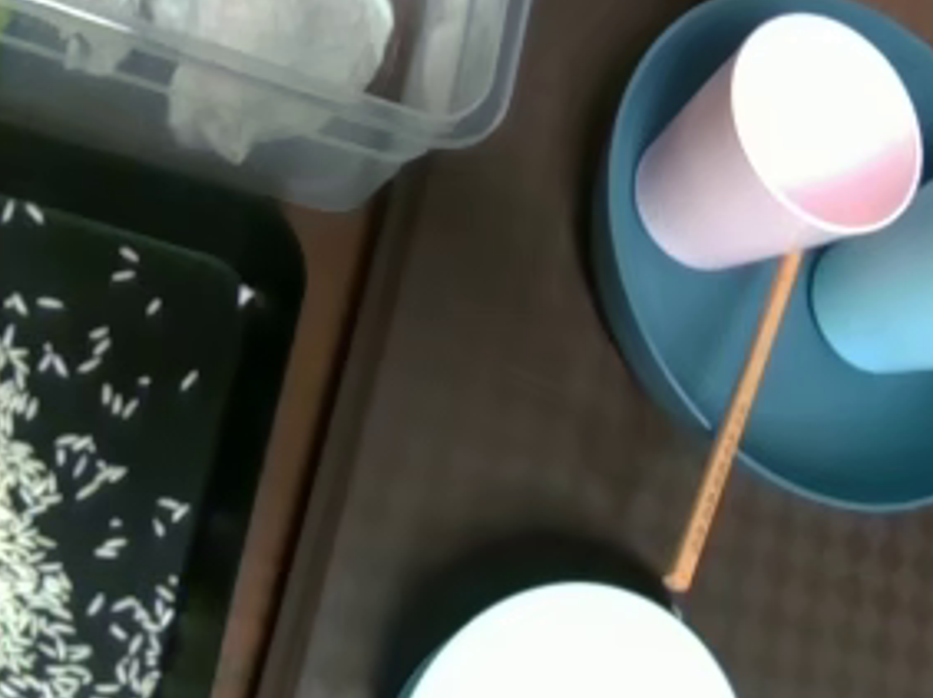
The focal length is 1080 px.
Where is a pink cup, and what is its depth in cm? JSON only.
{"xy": [779, 167], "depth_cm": 35.6}
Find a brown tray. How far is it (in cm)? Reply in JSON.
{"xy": [507, 468], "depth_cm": 37.8}
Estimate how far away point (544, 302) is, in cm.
39.8
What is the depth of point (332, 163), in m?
0.33
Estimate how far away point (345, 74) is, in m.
0.37
